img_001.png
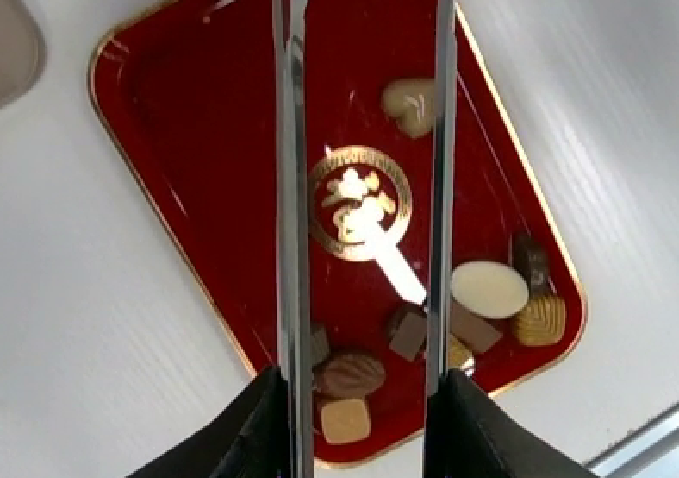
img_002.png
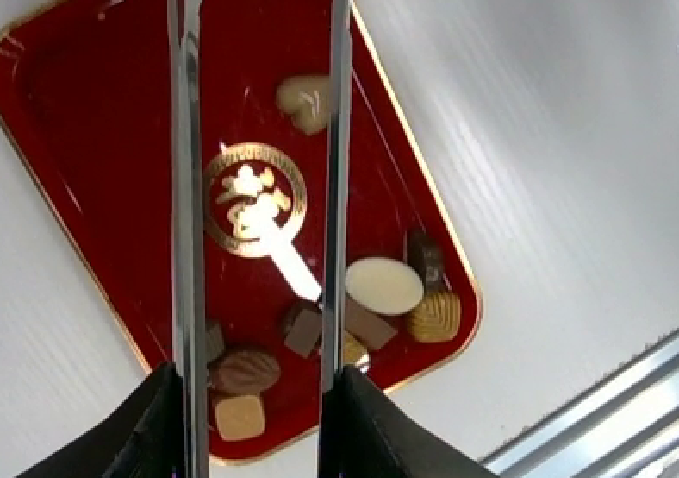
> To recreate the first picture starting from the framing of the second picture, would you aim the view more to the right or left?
left
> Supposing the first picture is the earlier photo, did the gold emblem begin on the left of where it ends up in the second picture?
no
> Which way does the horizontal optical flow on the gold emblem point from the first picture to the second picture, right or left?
left
